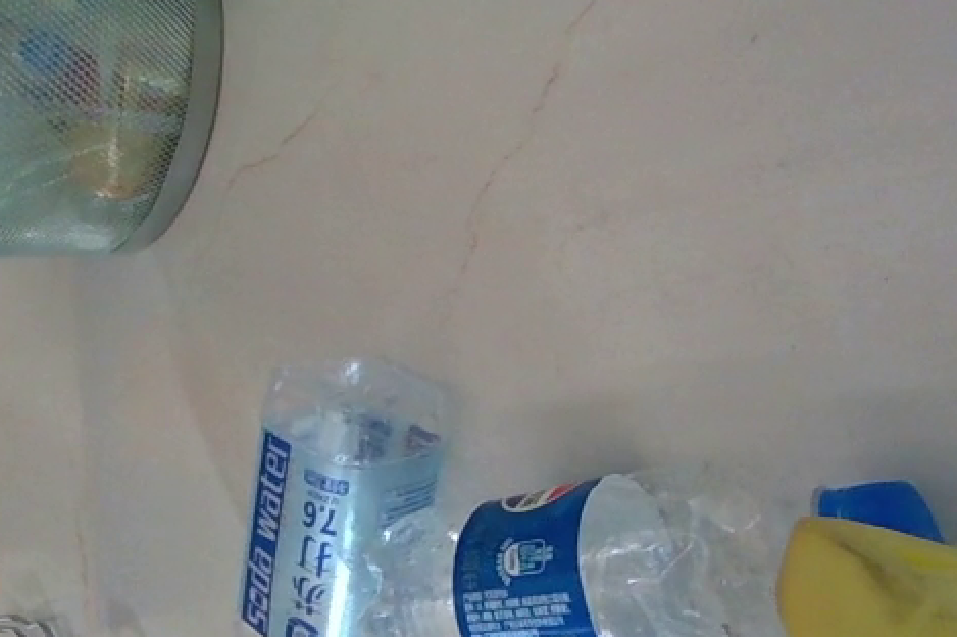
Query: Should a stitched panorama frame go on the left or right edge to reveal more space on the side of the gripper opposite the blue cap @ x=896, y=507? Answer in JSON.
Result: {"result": "left"}
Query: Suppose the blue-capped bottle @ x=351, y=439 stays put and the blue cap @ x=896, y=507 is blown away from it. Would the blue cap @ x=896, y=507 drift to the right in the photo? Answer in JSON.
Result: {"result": "yes"}
